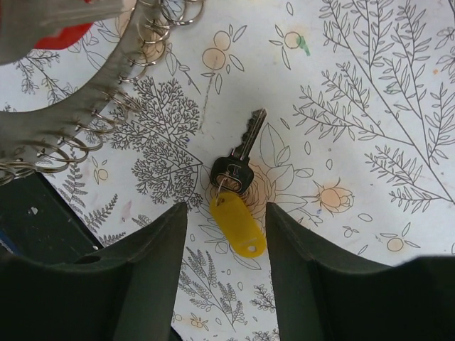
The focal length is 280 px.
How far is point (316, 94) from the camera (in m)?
0.148
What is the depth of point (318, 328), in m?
0.066
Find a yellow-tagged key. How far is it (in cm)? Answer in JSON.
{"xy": [232, 217], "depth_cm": 17.1}
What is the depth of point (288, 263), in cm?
9.1
